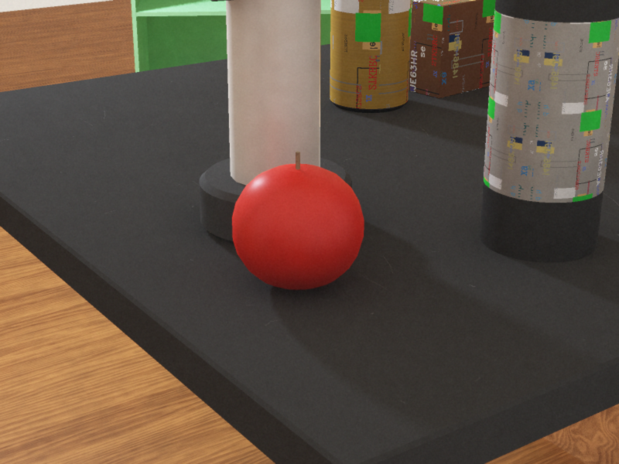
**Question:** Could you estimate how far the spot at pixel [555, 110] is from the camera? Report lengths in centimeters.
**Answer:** 63.2

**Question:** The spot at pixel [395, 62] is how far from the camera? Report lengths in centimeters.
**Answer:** 97.3

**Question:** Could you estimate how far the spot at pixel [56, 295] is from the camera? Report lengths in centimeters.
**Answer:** 224.0

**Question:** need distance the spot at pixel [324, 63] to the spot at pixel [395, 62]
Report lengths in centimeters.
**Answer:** 21.4

